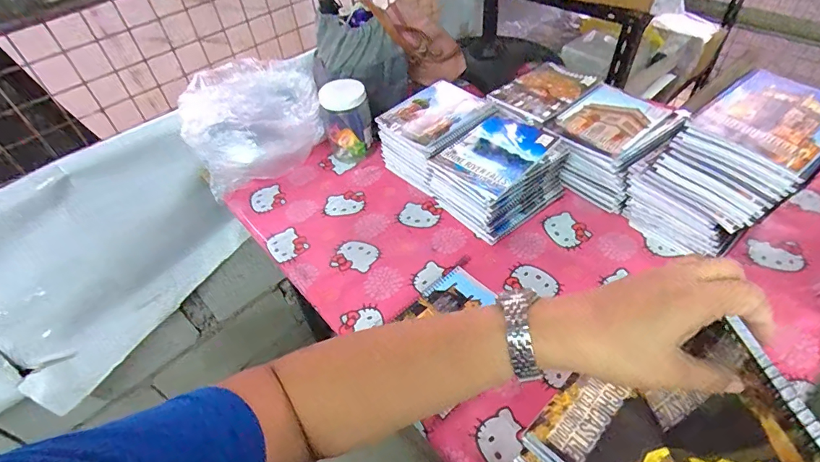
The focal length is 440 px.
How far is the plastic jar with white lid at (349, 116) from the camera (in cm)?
96.2
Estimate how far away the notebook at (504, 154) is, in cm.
79.8
